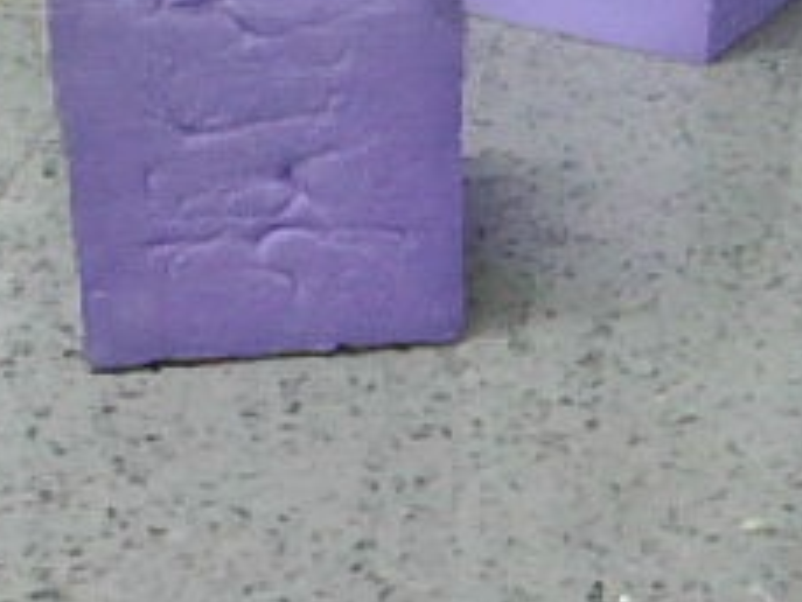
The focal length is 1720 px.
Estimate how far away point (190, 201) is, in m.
0.251
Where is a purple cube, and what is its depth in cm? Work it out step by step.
Position in the image: (250, 15)
Endpoints: (62, 114), (461, 109)
Apparent size = √((461 − 62)² + (114 − 109)²) = 399 px
Actual size ≈ 5.7 cm
Distance from the camera = focal length × actual size ÷ apparent size = 1720 × 5.7 ÷ 399 = 24.6 cm
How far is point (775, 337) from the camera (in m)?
0.271
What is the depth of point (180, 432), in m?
0.252
